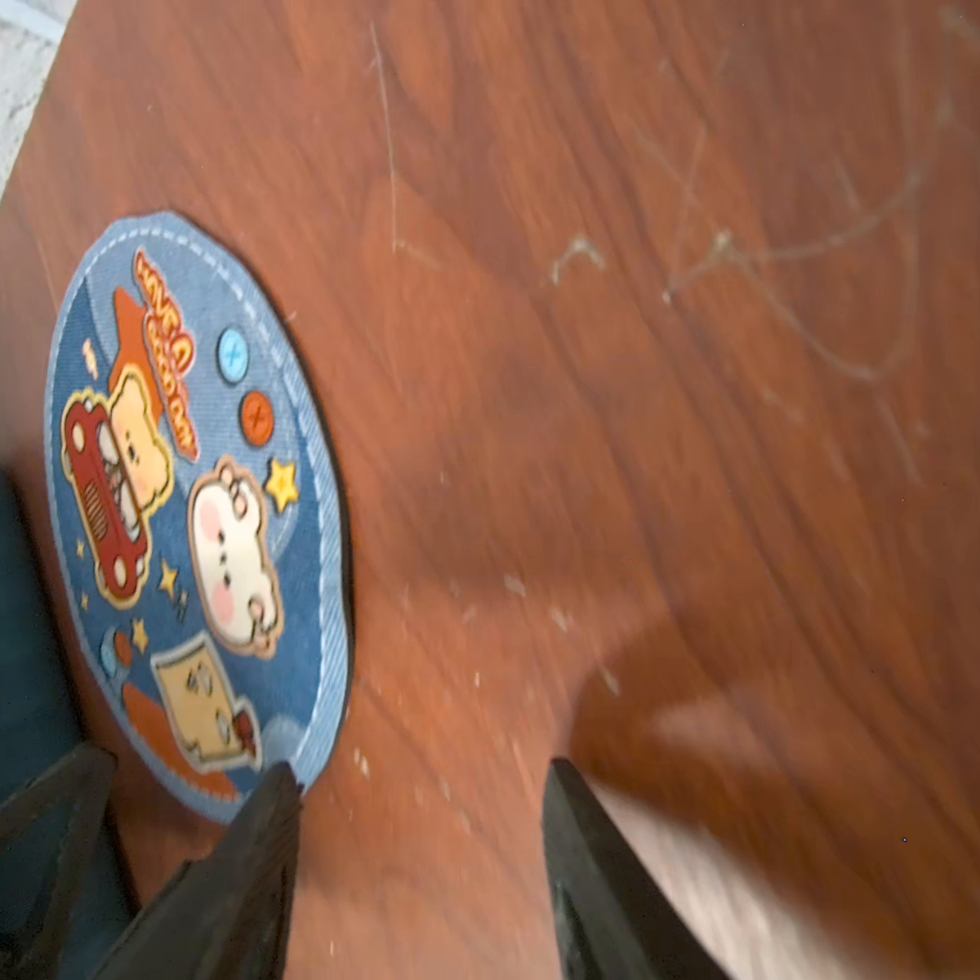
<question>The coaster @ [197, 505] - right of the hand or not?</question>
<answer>no</answer>
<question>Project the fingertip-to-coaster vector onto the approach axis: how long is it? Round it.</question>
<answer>That'd be 8 cm.</answer>
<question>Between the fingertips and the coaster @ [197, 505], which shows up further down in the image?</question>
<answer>In the image, the fingertips appear further down.</answer>
